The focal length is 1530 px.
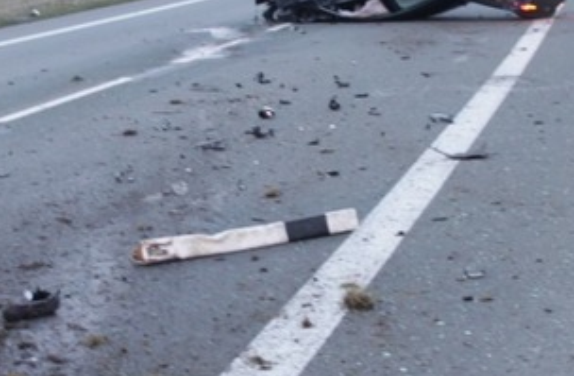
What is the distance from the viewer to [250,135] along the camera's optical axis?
10.6 m

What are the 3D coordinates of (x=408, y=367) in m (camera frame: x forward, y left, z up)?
(5.55, -0.44, -0.65)

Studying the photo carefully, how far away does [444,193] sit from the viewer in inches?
335

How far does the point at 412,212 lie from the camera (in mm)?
8051

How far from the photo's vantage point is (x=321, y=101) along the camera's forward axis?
12181mm

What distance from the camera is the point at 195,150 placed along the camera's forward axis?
10.1 meters

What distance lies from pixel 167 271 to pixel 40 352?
51.7 inches

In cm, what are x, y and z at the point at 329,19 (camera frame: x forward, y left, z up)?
(1967, -55, 215)

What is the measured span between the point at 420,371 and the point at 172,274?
183 centimetres

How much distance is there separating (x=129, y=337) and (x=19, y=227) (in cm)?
212

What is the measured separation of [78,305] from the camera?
6504 millimetres

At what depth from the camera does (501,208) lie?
8.11 meters

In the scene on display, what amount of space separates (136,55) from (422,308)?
10716 mm

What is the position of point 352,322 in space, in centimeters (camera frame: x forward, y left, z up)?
(611, -26, -54)

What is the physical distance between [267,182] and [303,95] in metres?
3.63

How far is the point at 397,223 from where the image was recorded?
25.6ft

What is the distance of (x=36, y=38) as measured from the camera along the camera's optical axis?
19.8 m

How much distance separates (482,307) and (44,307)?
71.4 inches
